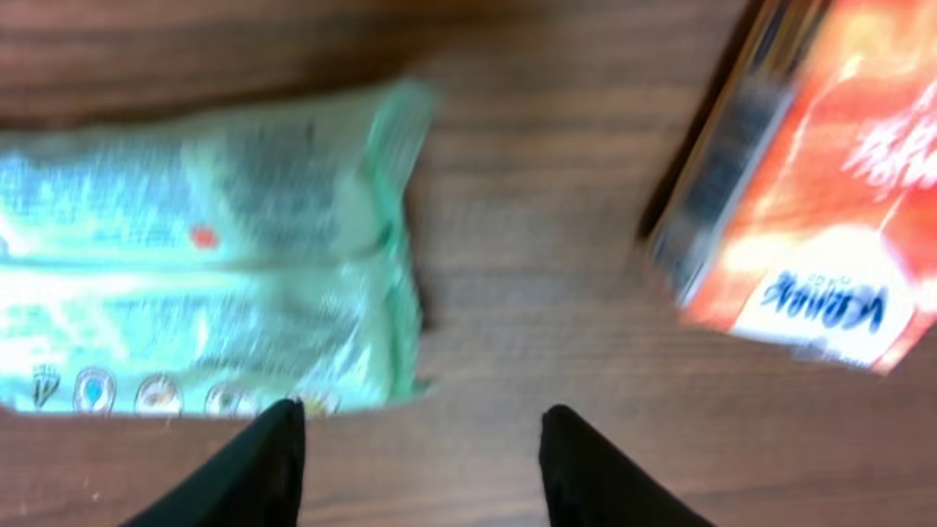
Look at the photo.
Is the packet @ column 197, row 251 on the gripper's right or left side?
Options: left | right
left
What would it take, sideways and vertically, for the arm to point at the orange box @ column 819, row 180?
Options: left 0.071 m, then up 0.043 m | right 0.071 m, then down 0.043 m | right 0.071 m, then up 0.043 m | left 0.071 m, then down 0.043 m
right 0.071 m, then up 0.043 m
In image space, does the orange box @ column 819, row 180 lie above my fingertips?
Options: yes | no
yes
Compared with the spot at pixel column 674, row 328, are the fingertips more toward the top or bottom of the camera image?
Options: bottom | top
bottom
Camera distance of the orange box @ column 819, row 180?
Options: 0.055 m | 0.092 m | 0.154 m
0.092 m
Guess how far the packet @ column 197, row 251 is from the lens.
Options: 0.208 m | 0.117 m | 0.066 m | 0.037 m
0.117 m
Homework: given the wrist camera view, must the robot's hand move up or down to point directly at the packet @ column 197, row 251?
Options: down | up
up
